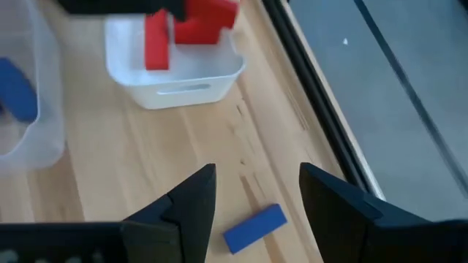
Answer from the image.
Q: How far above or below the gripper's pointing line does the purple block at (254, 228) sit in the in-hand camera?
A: 0.145 metres down.
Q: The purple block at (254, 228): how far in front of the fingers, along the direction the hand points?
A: About 0.123 metres.
